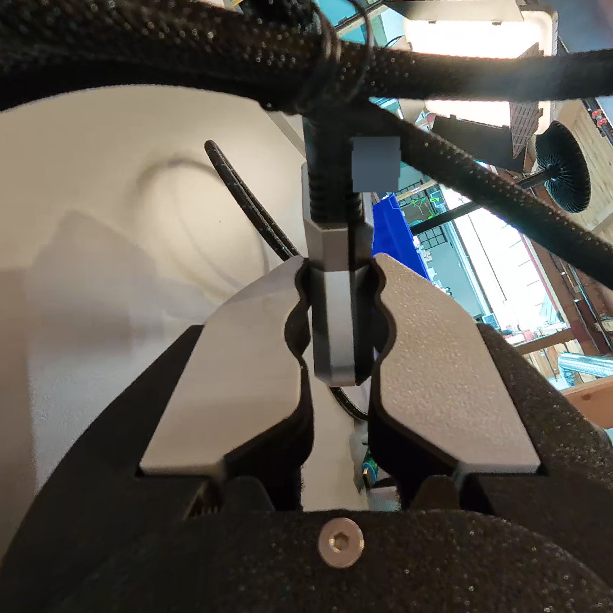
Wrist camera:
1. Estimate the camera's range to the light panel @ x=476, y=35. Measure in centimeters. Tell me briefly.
The distance between the lens and the light panel @ x=476, y=35 is 55.3 cm.
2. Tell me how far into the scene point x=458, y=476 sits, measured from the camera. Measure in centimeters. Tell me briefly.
From where the picture was taken, point x=458, y=476 is about 6.2 cm away.
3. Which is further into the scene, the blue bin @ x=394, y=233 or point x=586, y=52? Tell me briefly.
Comparing point x=586, y=52 and the blue bin @ x=394, y=233, the more distant object is the blue bin @ x=394, y=233.
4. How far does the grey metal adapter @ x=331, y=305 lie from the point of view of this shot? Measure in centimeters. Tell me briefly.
The grey metal adapter @ x=331, y=305 has a depth from the camera of 10.9 cm.
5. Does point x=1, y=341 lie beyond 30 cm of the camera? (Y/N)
N.
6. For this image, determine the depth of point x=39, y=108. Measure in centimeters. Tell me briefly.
Along the camera's viewing axis, point x=39, y=108 is 15.3 cm out.
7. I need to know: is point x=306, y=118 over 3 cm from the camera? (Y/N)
Y.
